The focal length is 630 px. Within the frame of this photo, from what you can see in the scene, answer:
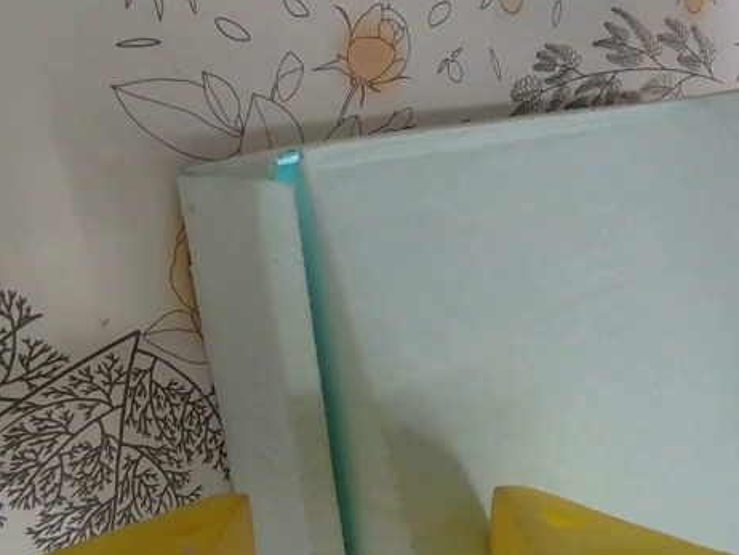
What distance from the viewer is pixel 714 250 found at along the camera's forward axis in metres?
0.139

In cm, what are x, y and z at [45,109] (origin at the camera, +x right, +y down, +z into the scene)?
(-5.6, -2.9, 10.7)

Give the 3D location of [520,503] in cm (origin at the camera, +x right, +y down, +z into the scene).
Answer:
(2.0, 3.0, 8.3)

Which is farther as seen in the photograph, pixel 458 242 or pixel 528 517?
pixel 458 242

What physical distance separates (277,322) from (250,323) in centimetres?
1.1

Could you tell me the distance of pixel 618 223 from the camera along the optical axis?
0.122 metres

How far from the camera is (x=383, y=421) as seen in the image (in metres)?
0.087

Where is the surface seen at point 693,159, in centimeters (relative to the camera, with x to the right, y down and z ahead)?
(7.3, -2.7, 14.1)

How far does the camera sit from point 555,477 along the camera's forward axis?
0.103m

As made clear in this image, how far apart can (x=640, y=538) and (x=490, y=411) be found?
0.030m

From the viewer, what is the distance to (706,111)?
148 millimetres

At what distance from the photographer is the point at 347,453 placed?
9.2cm

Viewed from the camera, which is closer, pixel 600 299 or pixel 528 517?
pixel 528 517

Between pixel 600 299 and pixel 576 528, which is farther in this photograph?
pixel 600 299

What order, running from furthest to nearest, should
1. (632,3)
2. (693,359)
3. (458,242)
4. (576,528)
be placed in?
(632,3), (693,359), (458,242), (576,528)

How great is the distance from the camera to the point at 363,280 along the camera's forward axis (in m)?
0.089

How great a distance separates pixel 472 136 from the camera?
10.5cm

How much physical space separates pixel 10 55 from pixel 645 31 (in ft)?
0.597

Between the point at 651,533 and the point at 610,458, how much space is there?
1.47 inches

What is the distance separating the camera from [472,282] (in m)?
0.099

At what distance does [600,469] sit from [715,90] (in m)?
0.180

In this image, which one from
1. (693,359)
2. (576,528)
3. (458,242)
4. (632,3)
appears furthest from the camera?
(632,3)
